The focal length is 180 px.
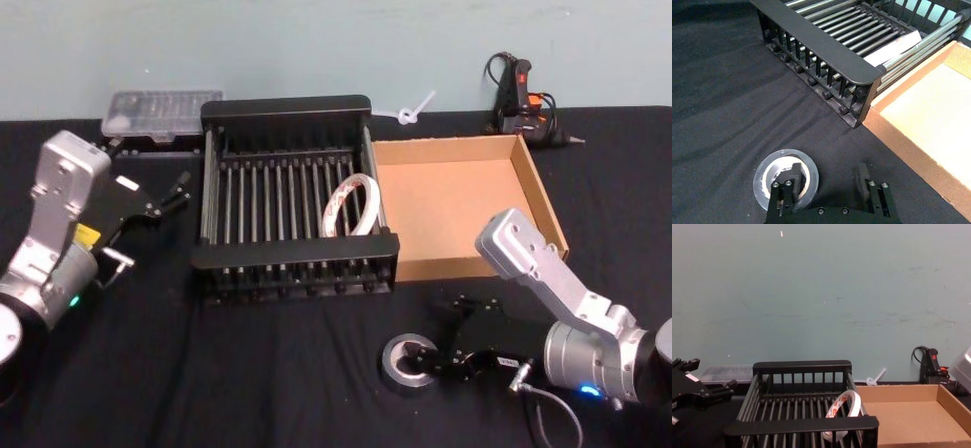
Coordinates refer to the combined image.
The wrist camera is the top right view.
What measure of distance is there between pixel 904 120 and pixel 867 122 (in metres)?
0.052

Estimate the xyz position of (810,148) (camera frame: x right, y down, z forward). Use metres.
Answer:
(-0.013, 0.039, 0.211)

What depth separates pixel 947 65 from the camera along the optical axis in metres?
0.302

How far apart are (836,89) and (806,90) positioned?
0.158 ft

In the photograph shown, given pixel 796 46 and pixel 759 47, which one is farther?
pixel 759 47

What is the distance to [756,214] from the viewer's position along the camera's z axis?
0.562 feet

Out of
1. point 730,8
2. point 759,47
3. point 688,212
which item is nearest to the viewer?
point 688,212

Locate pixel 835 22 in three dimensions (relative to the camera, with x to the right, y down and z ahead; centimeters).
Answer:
(2.5, -17.8, 35.1)

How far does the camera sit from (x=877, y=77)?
157 millimetres

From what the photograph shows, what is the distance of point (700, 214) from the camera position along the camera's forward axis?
0.557 ft

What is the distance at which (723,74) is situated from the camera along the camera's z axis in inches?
10.86

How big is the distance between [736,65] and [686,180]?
17.7 cm

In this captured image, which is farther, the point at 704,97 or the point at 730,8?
the point at 730,8

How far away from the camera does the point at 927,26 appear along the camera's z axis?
12.44 inches

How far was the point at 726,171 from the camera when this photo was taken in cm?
19.3

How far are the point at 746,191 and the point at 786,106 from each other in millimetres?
112

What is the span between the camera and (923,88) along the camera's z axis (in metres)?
0.270

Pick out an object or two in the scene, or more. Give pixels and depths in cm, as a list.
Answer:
- silver tape (784,156): 18.1 cm
